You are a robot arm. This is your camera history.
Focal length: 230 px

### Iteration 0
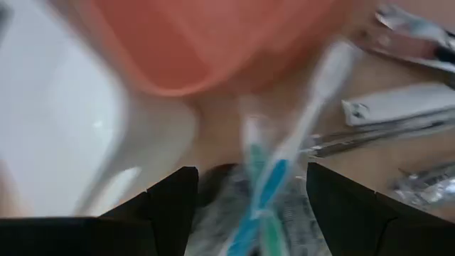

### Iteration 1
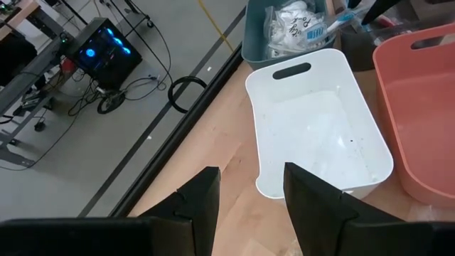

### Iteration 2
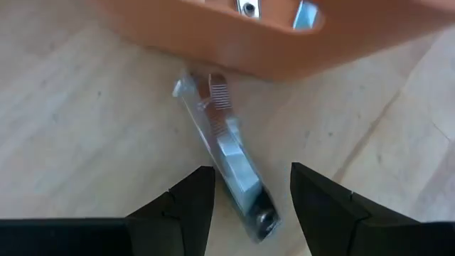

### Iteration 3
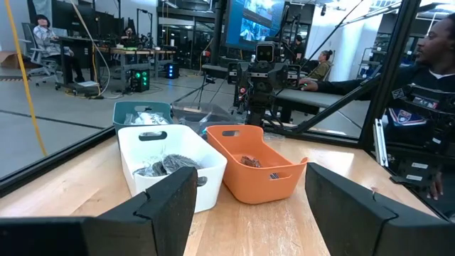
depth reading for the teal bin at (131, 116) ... 62 centimetres
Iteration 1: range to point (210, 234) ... 8 centimetres
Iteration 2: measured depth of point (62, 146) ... 10 centimetres
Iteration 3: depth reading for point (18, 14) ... 419 centimetres
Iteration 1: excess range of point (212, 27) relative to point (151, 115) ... 29 centimetres
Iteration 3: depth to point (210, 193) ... 35 centimetres
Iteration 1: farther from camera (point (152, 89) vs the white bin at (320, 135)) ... Point (152, 89)
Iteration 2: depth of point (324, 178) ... 9 centimetres
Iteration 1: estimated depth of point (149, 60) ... 228 centimetres
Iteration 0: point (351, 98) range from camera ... 13 centimetres
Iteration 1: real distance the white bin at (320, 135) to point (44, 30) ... 266 centimetres
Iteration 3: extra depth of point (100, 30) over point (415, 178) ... 326 centimetres
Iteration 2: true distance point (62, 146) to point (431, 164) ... 19 centimetres
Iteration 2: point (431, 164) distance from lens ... 13 centimetres
